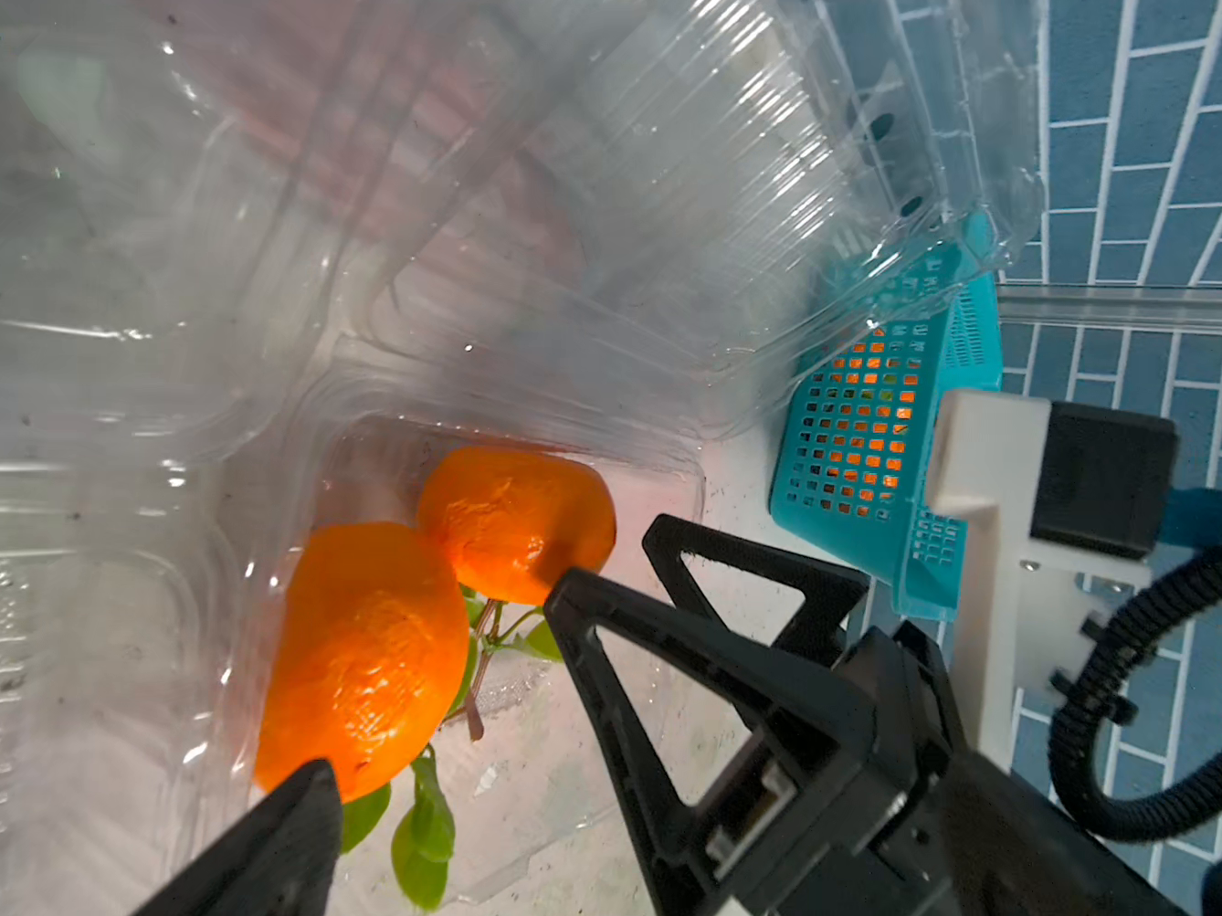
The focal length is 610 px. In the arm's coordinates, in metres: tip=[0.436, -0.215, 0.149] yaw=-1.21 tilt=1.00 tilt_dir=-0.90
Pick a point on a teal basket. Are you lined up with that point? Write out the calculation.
Teal basket: pixel (847, 488)
Where the gripper would land if it went straight down: (332, 597)
Gap right in the image ≈ 0.336 m
Gap up in the image ≈ -0.065 m (measured parallel to the ground, though from here the point appears above the landing spot)
Image right, in the arm's axes = (cos(yaw), sin(yaw)) = (cos(-1.21), sin(-1.21)) = (0.353, -0.936)
Image up, in the arm's axes = (-sin(yaw), cos(yaw)) = (0.936, 0.353)
Move = gap right * image right + gap up * image up = 0.336 * (0.353, -0.936) + (-0.065) * (0.936, 0.353) = (0.058, -0.337) m
Goal = tip + move = (0.436, -0.215) + (0.058, -0.337) = (0.494, -0.552) m
Distance to move = sqrt(0.058^2 + (-0.337)^2) = 0.342 m
Lined up (within 0.02 m)? 0.342 >= 0.02, so no
